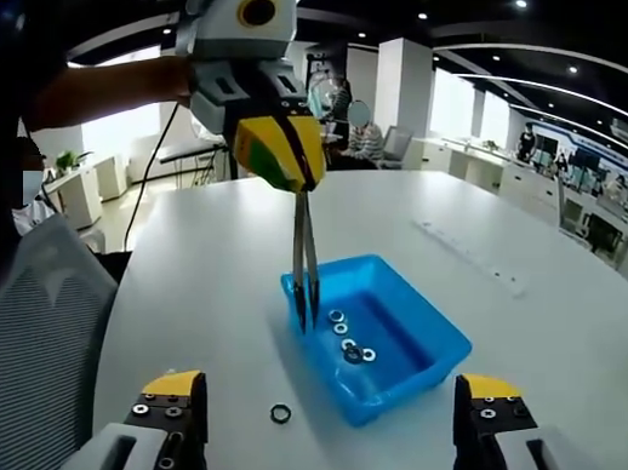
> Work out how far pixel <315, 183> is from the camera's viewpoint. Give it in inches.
5.1 in from the camera.
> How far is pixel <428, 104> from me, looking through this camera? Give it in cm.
381.9 cm.
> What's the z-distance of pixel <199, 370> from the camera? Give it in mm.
About 207 mm.
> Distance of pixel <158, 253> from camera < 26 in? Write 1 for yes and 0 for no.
1
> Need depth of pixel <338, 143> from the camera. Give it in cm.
The depth is 237.0 cm.
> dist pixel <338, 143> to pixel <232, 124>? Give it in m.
They're about 2.405 m apart.
